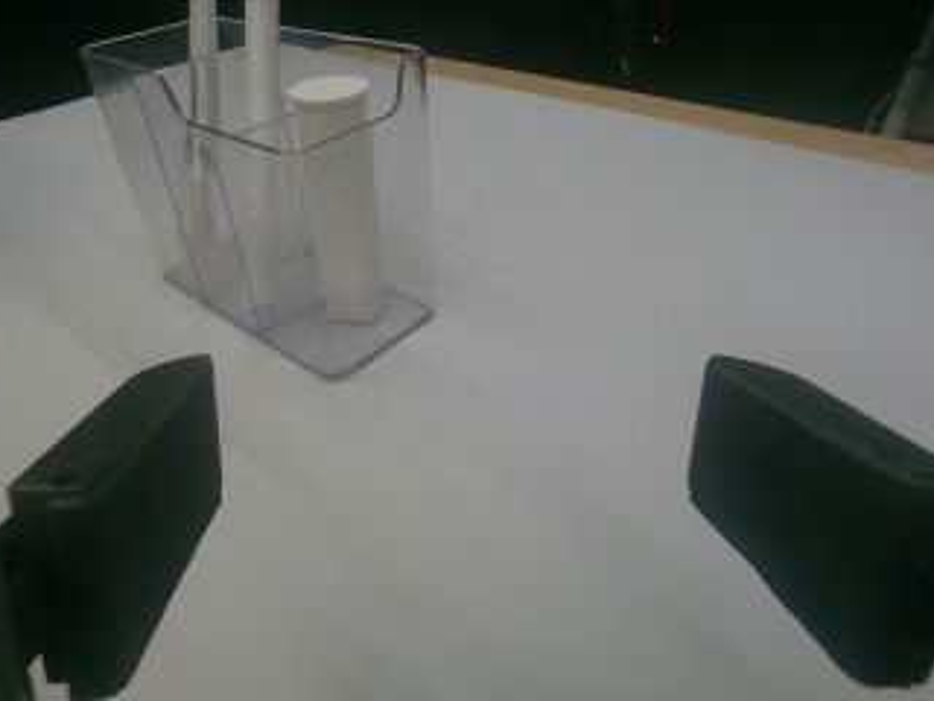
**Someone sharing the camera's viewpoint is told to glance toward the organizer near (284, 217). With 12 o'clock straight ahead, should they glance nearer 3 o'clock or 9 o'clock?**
9 o'clock

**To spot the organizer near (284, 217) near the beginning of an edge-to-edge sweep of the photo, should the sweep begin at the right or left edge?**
left

